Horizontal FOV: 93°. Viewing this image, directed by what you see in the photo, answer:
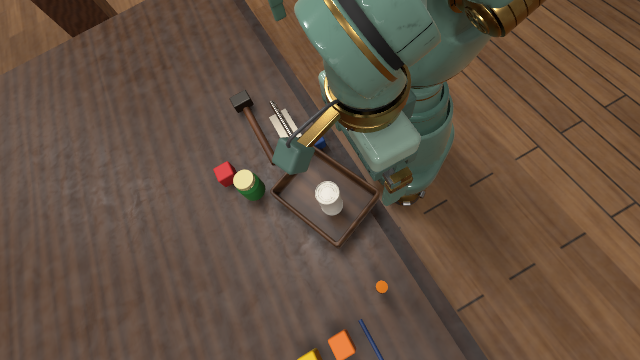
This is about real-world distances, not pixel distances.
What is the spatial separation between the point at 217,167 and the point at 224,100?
281 millimetres

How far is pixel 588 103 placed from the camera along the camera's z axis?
1.634 m

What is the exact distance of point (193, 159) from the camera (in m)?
0.962

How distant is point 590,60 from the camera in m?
1.726

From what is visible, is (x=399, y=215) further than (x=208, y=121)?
Yes

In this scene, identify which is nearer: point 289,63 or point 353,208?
point 353,208

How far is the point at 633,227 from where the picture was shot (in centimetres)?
138.3

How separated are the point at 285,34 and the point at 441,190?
5.022ft

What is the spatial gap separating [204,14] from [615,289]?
206.6 cm

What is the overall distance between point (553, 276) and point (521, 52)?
4.219 feet

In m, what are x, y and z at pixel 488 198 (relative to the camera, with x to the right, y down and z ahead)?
(0.848, 0.093, 1.533)

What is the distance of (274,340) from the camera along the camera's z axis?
2.392ft

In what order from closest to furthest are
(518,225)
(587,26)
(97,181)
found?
(97,181) → (518,225) → (587,26)

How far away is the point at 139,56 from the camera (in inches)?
46.61

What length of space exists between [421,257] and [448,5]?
3.897ft

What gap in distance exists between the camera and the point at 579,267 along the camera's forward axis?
53.47 inches

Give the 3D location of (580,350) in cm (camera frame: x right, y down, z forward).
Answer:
(106.7, 69.8, 124.8)

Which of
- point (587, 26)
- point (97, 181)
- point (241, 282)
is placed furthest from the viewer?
point (587, 26)

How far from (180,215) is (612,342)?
173.1 centimetres

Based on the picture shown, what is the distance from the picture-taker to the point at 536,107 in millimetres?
1673

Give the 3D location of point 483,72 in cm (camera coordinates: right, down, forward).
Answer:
(97.0, -63.8, 180.9)

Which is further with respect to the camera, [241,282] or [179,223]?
[179,223]

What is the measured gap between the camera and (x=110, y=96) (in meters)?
1.127
